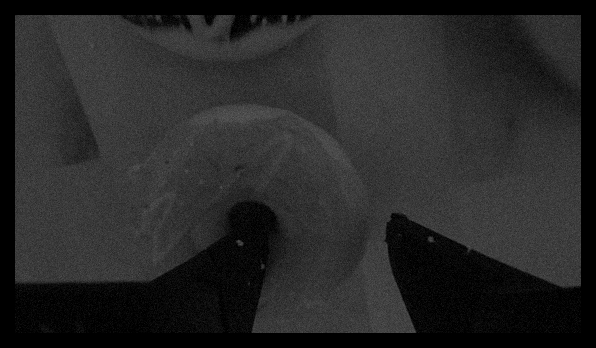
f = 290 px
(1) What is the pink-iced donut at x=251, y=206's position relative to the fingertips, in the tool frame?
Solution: left 0.028 m, then up 0.010 m, then back 0.006 m
